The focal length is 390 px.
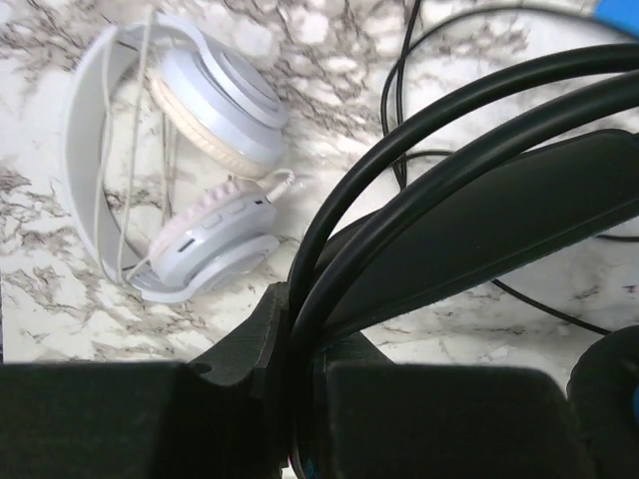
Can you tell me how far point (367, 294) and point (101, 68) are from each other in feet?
0.975

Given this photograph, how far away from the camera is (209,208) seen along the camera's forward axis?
229 mm

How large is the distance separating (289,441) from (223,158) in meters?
0.170

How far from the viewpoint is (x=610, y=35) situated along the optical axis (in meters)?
0.226

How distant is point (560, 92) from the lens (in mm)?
236

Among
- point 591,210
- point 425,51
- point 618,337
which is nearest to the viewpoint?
point 591,210

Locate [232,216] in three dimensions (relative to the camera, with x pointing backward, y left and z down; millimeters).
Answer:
(-230, 53, -17)

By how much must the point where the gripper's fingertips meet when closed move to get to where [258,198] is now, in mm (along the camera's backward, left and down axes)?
(-97, 34, -48)

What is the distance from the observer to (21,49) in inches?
13.02

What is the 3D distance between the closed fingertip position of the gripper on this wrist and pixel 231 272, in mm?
114

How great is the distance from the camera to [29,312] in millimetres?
371

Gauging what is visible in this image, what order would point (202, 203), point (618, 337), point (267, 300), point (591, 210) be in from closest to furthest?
point (591, 210), point (267, 300), point (618, 337), point (202, 203)

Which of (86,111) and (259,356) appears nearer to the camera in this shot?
(259,356)

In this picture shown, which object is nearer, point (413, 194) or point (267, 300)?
point (413, 194)

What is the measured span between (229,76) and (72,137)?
16.4cm

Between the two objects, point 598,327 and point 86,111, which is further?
point 86,111

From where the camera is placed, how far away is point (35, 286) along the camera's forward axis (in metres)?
0.365

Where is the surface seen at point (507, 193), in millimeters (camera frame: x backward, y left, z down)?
(-89, -42, -12)

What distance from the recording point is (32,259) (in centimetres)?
36.1

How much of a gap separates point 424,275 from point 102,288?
1.117 feet

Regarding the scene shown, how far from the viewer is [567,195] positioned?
83 mm

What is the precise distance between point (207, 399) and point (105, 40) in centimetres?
30.4

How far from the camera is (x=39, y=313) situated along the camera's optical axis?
0.368 m

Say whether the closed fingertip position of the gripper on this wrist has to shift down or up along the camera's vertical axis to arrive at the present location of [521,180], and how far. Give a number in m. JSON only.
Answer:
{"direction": "up", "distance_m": 0.034}

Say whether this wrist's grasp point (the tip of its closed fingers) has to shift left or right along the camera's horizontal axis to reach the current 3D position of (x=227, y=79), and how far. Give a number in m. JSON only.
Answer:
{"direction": "left", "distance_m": 0.046}

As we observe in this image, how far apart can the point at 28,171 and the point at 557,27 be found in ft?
1.397

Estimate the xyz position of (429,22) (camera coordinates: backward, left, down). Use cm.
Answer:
(-24.9, -6.9, -14.2)
